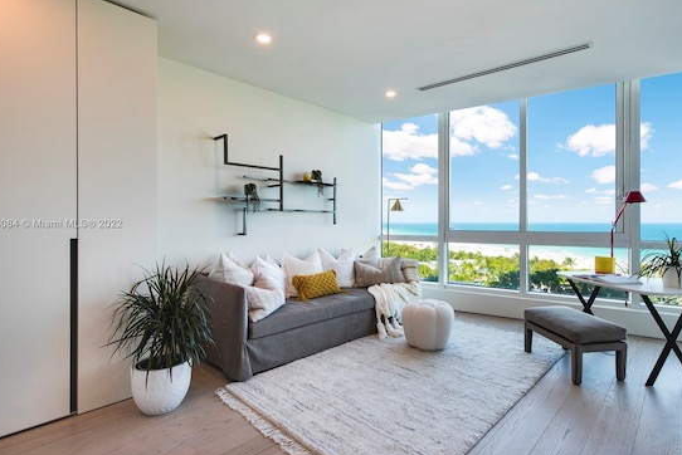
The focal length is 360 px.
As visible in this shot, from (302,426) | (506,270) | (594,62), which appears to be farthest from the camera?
(506,270)

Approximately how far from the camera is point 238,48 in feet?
10.7

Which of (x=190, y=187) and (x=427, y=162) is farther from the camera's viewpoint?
(x=427, y=162)

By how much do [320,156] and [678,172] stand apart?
13.5 feet

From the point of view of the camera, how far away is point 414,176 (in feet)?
18.6

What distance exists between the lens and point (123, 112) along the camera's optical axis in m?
2.69

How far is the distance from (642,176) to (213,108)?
470 cm

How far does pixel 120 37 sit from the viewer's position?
2.66m

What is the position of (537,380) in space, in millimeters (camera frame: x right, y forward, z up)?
(1532, 2738, -1185)

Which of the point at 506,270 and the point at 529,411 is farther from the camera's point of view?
the point at 506,270

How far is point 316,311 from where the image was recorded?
3423 mm

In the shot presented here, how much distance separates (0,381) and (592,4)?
445cm

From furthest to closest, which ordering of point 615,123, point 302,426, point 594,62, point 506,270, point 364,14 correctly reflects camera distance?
point 506,270 → point 615,123 → point 594,62 → point 364,14 → point 302,426

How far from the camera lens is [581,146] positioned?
425cm

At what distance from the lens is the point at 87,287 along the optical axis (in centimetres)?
254

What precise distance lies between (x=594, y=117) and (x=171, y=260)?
4941 millimetres

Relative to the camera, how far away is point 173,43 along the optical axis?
3.19 meters

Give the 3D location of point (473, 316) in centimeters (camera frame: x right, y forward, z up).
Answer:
(176, 471, -117)

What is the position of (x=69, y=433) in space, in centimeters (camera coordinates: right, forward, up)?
(-161, 230, -123)

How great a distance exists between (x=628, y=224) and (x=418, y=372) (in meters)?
3.04

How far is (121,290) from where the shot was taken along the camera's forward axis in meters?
2.69

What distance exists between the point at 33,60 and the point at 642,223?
553 centimetres

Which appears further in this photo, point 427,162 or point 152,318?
point 427,162
